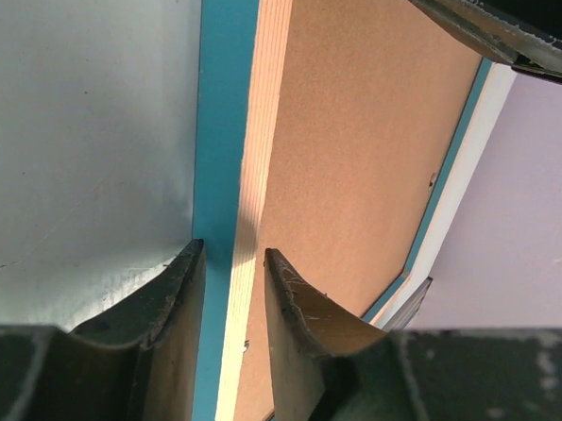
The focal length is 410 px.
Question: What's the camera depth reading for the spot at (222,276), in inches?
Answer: 5.9 inches.

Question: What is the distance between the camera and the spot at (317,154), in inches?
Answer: 7.8 inches.

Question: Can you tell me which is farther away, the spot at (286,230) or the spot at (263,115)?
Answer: The spot at (286,230).

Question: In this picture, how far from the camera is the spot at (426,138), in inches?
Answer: 14.0 inches.

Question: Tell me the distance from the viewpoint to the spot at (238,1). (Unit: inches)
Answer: 4.2 inches.

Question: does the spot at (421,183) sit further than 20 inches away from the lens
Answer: No.

